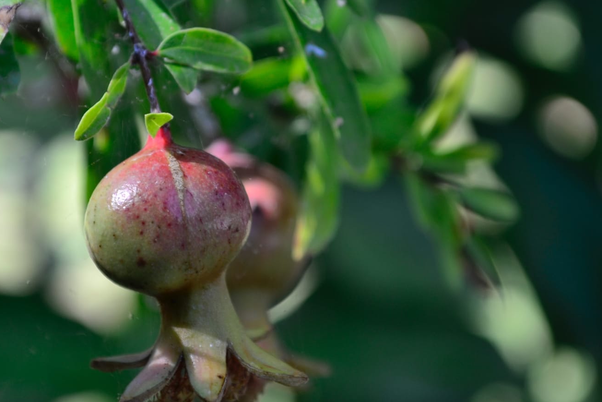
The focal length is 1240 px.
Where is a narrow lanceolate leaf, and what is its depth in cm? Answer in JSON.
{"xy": [335, 92], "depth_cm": 34.1}
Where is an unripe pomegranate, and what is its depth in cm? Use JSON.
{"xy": [182, 270], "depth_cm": 28.4}
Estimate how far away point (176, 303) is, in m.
0.294
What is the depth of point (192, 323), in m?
0.293
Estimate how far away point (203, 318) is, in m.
0.293
